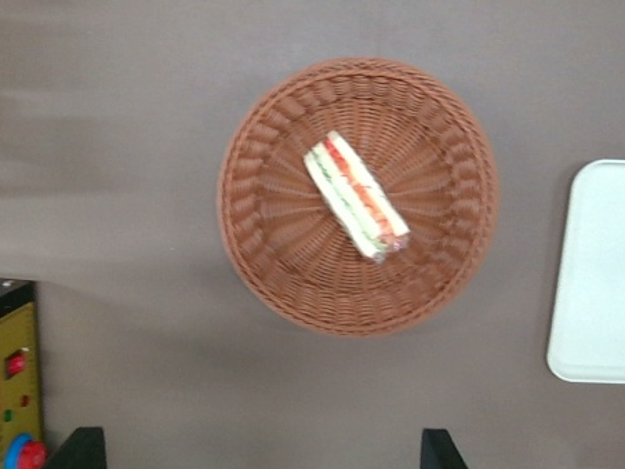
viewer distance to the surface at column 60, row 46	0.599 m
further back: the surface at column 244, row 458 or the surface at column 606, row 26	The surface at column 244, row 458
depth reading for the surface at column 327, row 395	0.660 m
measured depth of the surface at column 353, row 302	0.614 m
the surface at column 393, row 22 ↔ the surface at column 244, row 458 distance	0.554 m
